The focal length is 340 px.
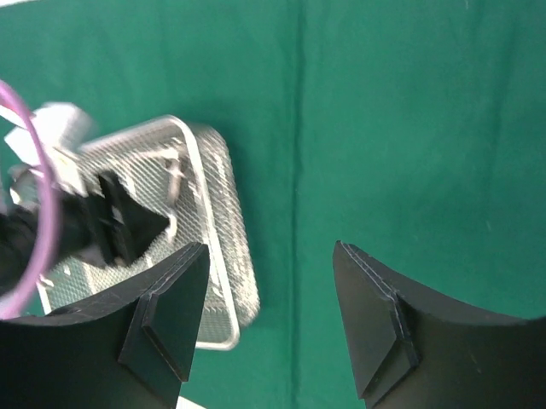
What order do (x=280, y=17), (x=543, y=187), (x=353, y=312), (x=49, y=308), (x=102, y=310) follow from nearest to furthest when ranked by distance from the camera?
(x=102, y=310) → (x=353, y=312) → (x=543, y=187) → (x=280, y=17) → (x=49, y=308)

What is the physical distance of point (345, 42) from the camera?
31.0cm

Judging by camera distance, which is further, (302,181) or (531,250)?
(302,181)

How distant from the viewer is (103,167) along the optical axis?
1.597 feet

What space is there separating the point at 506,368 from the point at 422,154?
279mm

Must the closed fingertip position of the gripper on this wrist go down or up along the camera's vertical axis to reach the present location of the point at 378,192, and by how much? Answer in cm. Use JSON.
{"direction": "up", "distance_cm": 3.0}

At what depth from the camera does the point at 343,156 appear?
1.082 feet

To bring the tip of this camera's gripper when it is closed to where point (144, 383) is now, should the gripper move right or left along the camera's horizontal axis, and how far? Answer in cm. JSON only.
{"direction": "left", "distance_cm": 2.7}

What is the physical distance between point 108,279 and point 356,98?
0.454m

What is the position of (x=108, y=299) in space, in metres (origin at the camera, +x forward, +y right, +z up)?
(0.081, -0.040, -0.023)

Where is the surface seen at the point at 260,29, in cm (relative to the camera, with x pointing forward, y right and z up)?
(34.3, -1.1, 17.9)

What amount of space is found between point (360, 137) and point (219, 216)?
0.529 feet

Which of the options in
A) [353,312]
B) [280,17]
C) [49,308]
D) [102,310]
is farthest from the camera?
[49,308]

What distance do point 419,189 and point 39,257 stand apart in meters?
0.321

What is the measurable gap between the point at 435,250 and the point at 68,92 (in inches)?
20.85

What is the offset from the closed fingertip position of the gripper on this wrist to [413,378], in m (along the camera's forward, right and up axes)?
(-0.079, 0.033, -0.018)

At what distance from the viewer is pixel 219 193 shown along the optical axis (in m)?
0.357

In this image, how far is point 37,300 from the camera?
621mm

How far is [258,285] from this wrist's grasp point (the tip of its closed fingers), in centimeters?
26.5

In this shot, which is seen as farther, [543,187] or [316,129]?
[316,129]

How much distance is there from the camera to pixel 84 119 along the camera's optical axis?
291mm

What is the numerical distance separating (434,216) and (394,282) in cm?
23.9

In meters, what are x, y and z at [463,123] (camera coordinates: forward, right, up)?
(0.280, 0.162, 0.067)

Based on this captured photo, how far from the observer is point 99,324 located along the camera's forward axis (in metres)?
0.060

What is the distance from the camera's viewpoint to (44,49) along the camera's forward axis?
0.499 metres

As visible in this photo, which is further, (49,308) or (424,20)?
(49,308)

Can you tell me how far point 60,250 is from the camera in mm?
284
